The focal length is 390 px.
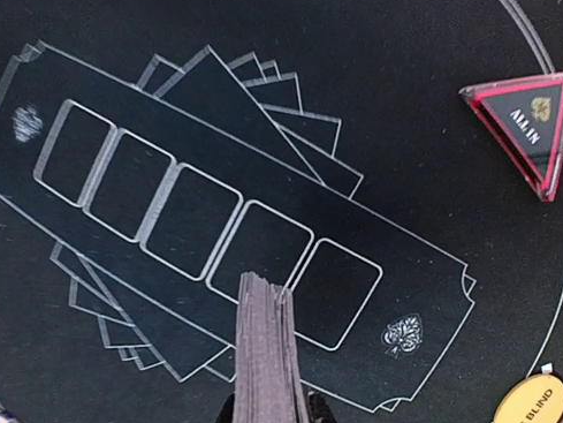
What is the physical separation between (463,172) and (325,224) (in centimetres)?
6.9

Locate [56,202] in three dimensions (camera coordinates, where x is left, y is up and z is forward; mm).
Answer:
(115, 4, 177)

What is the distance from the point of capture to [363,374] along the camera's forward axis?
176 millimetres

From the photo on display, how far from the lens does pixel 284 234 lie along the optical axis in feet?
0.567

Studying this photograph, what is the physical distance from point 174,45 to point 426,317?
176mm

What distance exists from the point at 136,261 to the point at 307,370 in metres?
0.097

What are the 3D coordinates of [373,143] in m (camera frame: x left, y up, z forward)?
(-0.041, 0.030, 0.168)

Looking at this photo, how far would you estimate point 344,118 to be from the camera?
168 mm

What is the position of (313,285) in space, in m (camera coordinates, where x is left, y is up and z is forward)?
(-0.015, -0.033, 0.174)

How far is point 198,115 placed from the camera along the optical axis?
0.171 metres

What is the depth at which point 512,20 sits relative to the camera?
16.0 centimetres

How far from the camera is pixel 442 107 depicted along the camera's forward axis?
0.166m

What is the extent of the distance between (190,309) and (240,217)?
0.050 meters

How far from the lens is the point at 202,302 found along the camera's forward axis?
0.177 meters

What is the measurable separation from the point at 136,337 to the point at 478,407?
7.21 inches

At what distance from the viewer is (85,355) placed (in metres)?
0.182

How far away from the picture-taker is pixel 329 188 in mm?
171

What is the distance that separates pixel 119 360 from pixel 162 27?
6.66 inches

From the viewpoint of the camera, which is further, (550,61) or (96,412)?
(96,412)
